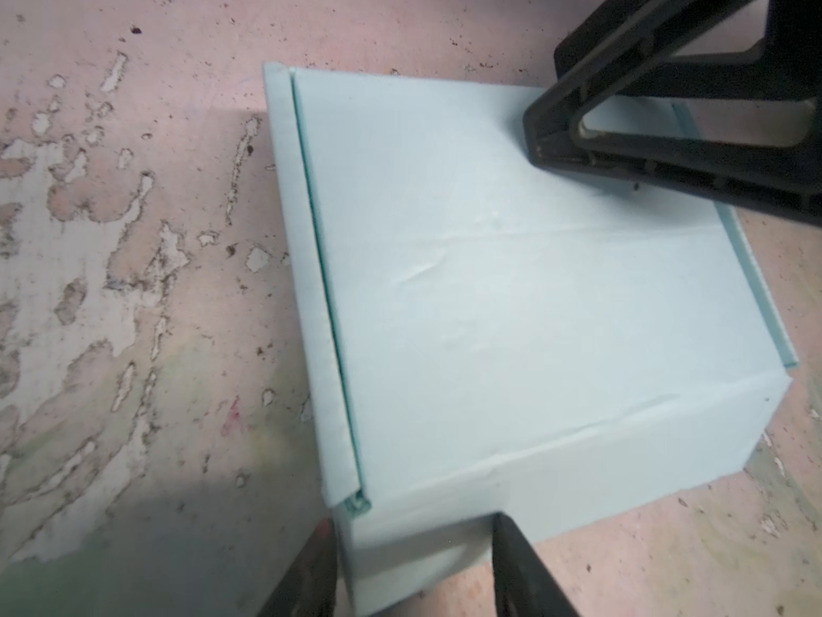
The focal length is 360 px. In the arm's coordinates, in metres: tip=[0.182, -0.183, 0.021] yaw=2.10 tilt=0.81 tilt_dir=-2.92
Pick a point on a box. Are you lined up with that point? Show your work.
Box: pixel (522, 309)
Where the gripper would land if lowered straight down: (408, 535)
Offset right in the image: about 0.025 m
Offset up in the image: about 0.053 m
Image right, in the arm's axes = (cos(yaw), sin(yaw)) = (cos(2.10), sin(2.10)) = (-0.505, 0.863)
Image up, in the arm's axes = (-sin(yaw), cos(yaw)) = (-0.863, -0.505)
Move = offset right * image right + offset up * image up = 0.025 * (-0.505, 0.863) + 0.053 * (-0.863, -0.505) = (-0.058, -0.005) m
New position = tip + move = (0.182, -0.183) + (-0.058, -0.005) = (0.124, -0.188) m
Length of the move = sqrt((-0.058)^2 + (-0.005)^2) = 0.058 m
Lined up (within 0.02 m)? 0.058 >= 0.02, so no
